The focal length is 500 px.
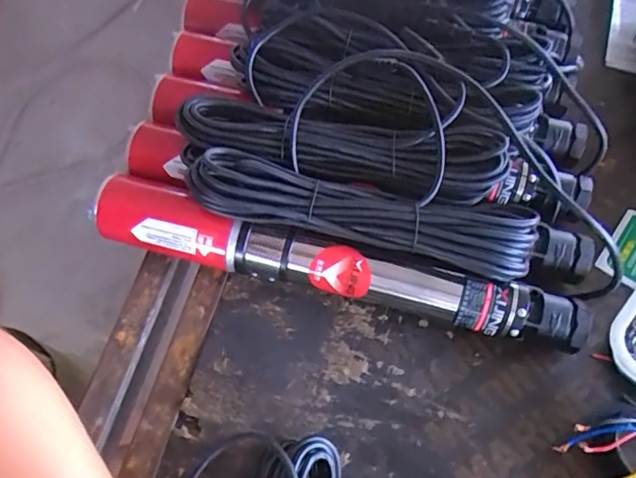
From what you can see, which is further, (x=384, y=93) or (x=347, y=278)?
(x=384, y=93)

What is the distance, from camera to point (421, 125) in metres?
0.547

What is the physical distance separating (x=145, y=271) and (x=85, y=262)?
124.0 cm

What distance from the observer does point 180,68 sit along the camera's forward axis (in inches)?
25.87

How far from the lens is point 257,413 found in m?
0.504

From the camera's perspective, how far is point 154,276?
582 mm

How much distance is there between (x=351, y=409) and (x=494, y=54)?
0.429 m

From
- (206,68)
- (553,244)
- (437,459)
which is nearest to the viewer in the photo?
(437,459)

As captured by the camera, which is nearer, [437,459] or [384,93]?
[437,459]

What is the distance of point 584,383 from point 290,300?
1.056 ft

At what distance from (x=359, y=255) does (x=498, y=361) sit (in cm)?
18.5

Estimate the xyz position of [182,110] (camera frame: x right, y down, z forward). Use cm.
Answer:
(-14.7, -13.9, 54.0)

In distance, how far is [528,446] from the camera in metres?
0.493

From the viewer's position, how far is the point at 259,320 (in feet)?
1.832

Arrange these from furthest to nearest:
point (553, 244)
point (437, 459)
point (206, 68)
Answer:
1. point (206, 68)
2. point (553, 244)
3. point (437, 459)

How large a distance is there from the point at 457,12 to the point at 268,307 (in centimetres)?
41.7

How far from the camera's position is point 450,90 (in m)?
0.543

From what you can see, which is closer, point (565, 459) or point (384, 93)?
point (565, 459)

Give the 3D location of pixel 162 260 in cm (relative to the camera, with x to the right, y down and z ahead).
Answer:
(-18.3, 2.5, 58.8)

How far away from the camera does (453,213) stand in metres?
0.507

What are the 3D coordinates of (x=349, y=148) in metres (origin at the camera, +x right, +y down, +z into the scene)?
(0.034, -0.097, 0.539)

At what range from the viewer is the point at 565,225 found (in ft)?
1.849

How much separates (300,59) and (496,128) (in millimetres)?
238
